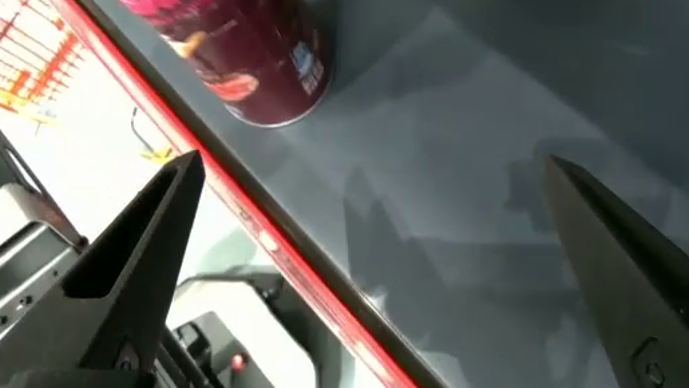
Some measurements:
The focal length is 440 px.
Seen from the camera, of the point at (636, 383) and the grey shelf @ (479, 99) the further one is the grey shelf @ (479, 99).
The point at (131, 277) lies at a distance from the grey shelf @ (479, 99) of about 0.197 m.
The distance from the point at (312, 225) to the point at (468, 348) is 0.097 m.
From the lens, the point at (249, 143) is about 0.249 m away.
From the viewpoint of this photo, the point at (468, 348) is 0.208 m away.
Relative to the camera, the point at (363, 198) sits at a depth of 0.231 m.
